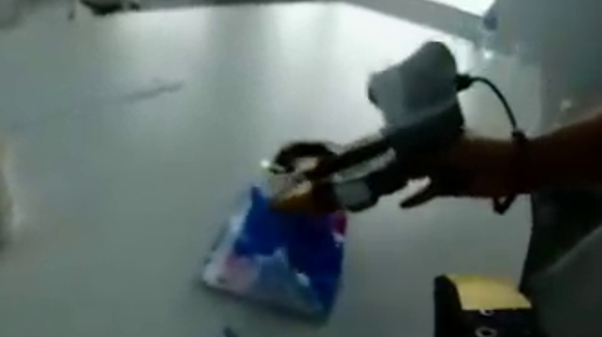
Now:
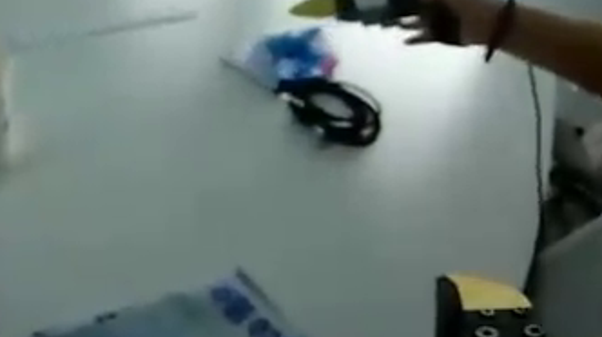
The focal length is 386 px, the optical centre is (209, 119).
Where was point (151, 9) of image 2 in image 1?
[140, 83]
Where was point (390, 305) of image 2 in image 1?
out of view
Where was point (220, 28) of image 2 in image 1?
[206, 97]
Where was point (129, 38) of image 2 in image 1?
[120, 114]
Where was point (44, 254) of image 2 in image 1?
[50, 321]
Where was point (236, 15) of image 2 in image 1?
[222, 83]
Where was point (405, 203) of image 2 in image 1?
[387, 254]
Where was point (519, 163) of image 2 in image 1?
hidden
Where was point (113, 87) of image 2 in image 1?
[106, 164]
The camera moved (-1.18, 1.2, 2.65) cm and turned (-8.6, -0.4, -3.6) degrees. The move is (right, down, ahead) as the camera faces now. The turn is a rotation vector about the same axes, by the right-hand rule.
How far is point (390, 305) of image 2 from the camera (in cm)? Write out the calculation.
Same point in image 1: out of view, so can't triangulate
Estimated depth ≈ 21.4 cm
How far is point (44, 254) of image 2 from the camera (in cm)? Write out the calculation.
Same point in image 1: (50, 321)
Lens distortion: too large to triangulate
Estimated depth ≈ 21.6 cm
